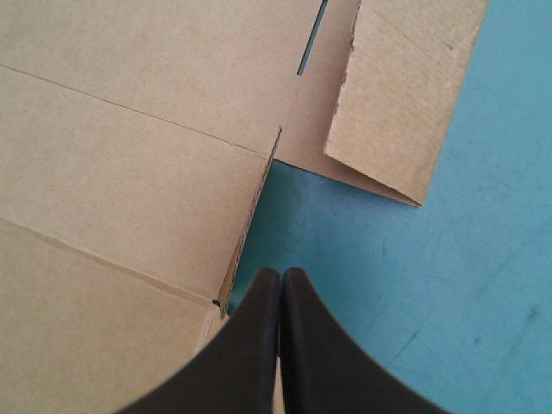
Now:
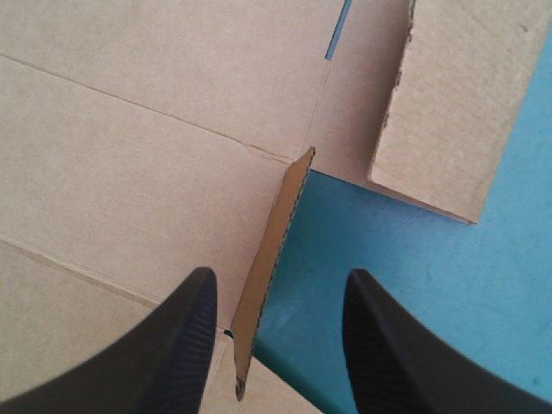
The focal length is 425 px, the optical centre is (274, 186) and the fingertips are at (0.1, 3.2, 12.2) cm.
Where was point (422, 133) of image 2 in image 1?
[366, 121]
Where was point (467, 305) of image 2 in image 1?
[416, 276]
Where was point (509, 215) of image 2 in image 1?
[448, 198]
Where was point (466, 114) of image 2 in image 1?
[403, 110]
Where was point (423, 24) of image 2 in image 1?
[363, 39]
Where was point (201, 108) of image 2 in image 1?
[196, 115]
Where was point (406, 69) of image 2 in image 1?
[351, 71]
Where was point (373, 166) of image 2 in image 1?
[327, 143]
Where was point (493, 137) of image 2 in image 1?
[429, 132]
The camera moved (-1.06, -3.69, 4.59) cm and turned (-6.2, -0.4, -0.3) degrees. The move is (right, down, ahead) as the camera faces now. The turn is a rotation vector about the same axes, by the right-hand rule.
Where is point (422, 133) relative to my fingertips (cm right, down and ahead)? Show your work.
In image 1: (366, 121)
Lens distortion: small
Without the rotation = (366, 121) rotated by (6.2, 0.4, 0.3) degrees = (372, 73)
Shift in y = 73 - 133 = -60 px
Pixels from centre = 73 - 186 = -113 px
Depth = (focal length × move down - pixels from centre × move ahead) / shift = (425 × (-3.69) - (-113) × 4.59) / (-60) = (-1568.25 - (-518.67)) / (-60) = -1049.58 / (-60) = 17.5 cm
Right of the camera = (x - centre x) × depth / focal length = (422 - 274) × 17.5 / 425 = 6.1 cm
Down from the camera = (y - centre y) × depth / focal length = (133 - 186) × 17.5 / 425 = -2.2 cm
From the fingertips = (right, down, depth) - fingertips = (6.1, -2.2, 17.5) - (0.1, 3.2, 12.2) = (6.0, -5.4, 5.3) cm
If I closed now, would that point be between the fingertips? no
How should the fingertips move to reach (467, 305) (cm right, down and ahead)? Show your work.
In image 1: (416, 276)
Lens distortion: small
Without the rotation = (416, 276) rotated by (6.2, 0.4, 0.3) degrees = (417, 230)
Shift in y = 230 - 305 = -75 px
Pixels from centre = 230 - 186 = 44 px
Depth = (focal length × move down - pixels from centre × move ahead) / shift = (425 × (-3.69) - 44 × 4.59) / (-75) = (-1568.25 - 201.96) / (-75) = -1770.21 / (-75) = 23.6 cm
Right of the camera ≈ 10.5 cm
Down from the camera ≈ 6.5 cm
From the fingertips = (right, down, depth) - fingertips = (10.5, 6.5, 23.6) - (0.1, 3.2, 12.2) = (10.4, 3.3, 11.4) cm
If I closed now, would that point be between the fingertips? no
